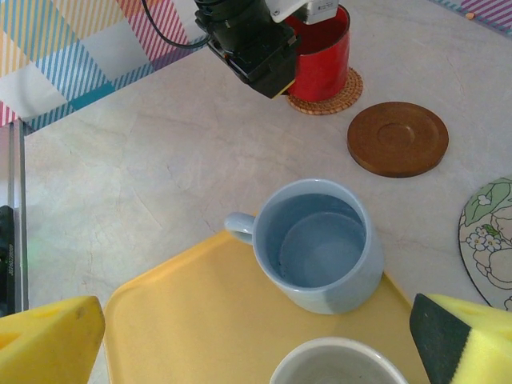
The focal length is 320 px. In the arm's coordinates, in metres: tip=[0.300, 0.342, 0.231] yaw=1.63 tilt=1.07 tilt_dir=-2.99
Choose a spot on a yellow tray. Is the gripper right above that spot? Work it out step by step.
Yellow tray: at (184, 320)
Going straight down, the gripper lands at: (289, 358)
Gap right in the image ≈ -0.110 m
Gap up in the image ≈ 0.050 m
Image right, in the arm's axes = (cos(yaw), sin(yaw)) = (cos(1.63), sin(1.63)) = (-0.059, 0.998)
Image up, in the arm's axes = (-sin(yaw), cos(yaw)) = (-0.998, -0.059)
Move = gap right · image right + gap up · image up = -0.110 · (-0.059, 0.998) + 0.050 · (-0.998, -0.059) = (-0.043, -0.113) m
Target = tip + move = (0.300, 0.342) + (-0.043, -0.113) = (0.257, 0.229) m
Length of the move = √((-0.043)² + (-0.113)²) = 0.121 m
Lined up (within 0.02 m)? 0.121 ≥ 0.02, so no
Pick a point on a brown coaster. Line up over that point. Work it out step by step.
Brown coaster: at (398, 138)
Going straight down, the gripper lands at: (289, 358)
Gap right in the image ≈ 0.137 m
Gap up in the image ≈ 0.237 m
Image right, in the arm's axes = (cos(yaw), sin(yaw)) = (cos(1.63), sin(1.63)) = (-0.059, 0.998)
Image up, in the arm's axes = (-sin(yaw), cos(yaw)) = (-0.998, -0.059)
Move = gap right · image right + gap up · image up = 0.137 · (-0.059, 0.998) + 0.237 · (-0.998, -0.059) = (-0.245, 0.123) m
Target = tip + move = (0.300, 0.342) + (-0.245, 0.123) = (0.055, 0.465) m
Length of the move = √((-0.245)² + 0.123²) = 0.274 m
Already lined up (within 0.02 m)? 0.274 ≥ 0.02, so no
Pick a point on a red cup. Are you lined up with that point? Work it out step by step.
Red cup: at (324, 56)
Going straight down, the gripper lands at: (289, 358)
Gap right in the image ≈ 0.060 m
Gap up in the image ≈ 0.299 m
Image right, in the arm's axes = (cos(yaw), sin(yaw)) = (cos(1.63), sin(1.63)) = (-0.059, 0.998)
Image up, in the arm's axes = (-sin(yaw), cos(yaw)) = (-0.998, -0.059)
Move = gap right · image right + gap up · image up = 0.060 · (-0.059, 0.998) + 0.299 · (-0.998, -0.059) = (-0.302, 0.042) m
Target = tip + move = (0.300, 0.342) + (-0.302, 0.042) = (-0.002, 0.384) m
Length of the move = √((-0.302)² + 0.042²) = 0.305 m
Lined up (within 0.02 m)? 0.305 ≥ 0.02, so no
